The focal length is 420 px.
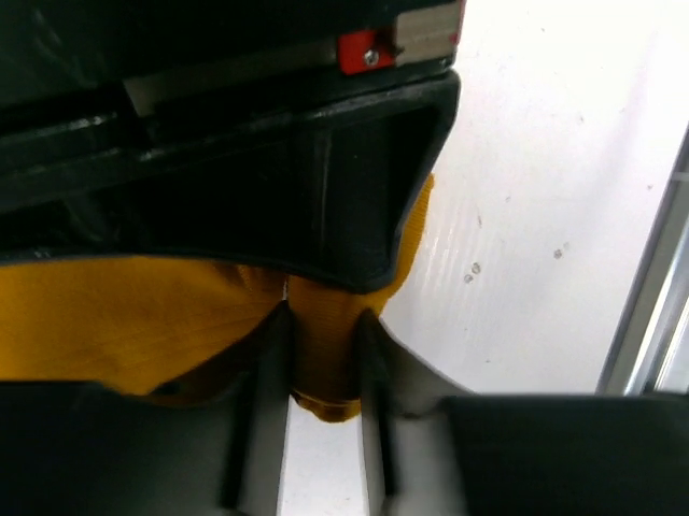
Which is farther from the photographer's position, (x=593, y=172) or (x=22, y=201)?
(x=593, y=172)

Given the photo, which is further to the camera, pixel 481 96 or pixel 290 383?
pixel 481 96

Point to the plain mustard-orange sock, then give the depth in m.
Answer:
(129, 312), 0.140 m

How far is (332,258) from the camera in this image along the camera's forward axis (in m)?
0.110

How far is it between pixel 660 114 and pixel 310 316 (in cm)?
17.1

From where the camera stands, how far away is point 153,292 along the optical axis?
0.141m

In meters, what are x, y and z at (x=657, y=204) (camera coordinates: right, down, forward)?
(0.140, -0.025, 0.186)

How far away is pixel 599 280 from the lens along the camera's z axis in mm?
188

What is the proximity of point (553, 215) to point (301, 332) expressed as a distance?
118 millimetres

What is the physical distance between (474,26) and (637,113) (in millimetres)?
82

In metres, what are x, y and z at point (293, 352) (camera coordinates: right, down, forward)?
(-0.015, 0.029, 0.132)

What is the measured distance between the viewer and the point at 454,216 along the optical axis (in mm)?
165

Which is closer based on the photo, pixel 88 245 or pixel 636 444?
pixel 636 444

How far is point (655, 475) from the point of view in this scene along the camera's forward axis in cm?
3.0

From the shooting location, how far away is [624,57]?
0.166 metres

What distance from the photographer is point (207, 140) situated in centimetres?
6.1

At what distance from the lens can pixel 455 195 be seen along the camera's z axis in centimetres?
16.3
